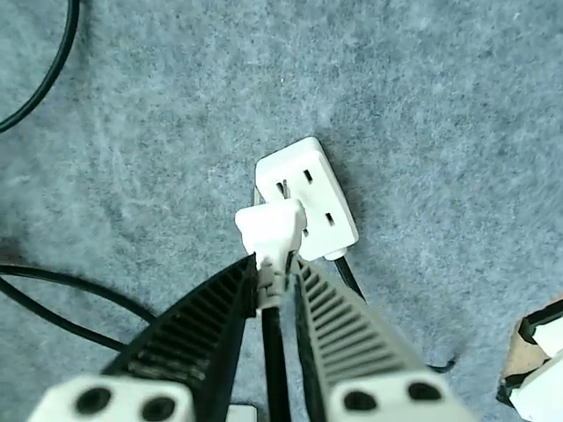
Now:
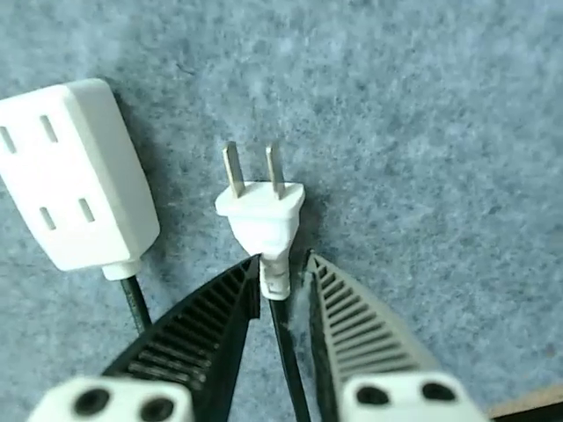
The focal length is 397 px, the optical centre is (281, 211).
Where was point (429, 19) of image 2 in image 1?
[526, 59]
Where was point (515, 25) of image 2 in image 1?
out of view
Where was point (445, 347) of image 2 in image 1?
[535, 257]
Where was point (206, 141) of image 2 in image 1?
[384, 155]
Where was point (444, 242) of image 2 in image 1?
[535, 190]
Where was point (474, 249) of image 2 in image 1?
[553, 191]
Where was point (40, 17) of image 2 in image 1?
[280, 97]
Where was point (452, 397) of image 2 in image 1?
on the gripper
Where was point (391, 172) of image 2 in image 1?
[502, 153]
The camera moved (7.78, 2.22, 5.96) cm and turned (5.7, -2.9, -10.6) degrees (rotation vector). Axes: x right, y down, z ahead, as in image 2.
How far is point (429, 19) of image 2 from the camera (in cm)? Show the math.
Same point in image 1: (526, 59)
Lens distortion: small
With the camera's turn undone = (526, 59) rotated by (-5.7, 2.9, 10.6) degrees = (568, 147)
Shift in x = 568 − 429 = 139 px
Pixels from centre = 568 − 281 = 287 px
Depth = (focal length × move right − pixels from centre × move ahead) / shift = (397 × 7.78 − 287 × 5.96) / 139 = (3088.66 − 1710.52) / 139 = 1378.14 / 139 = 9.9 cm
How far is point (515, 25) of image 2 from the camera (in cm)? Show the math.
Same point in image 1: out of view, so can't triangulate
Depth ≈ 9.7 cm
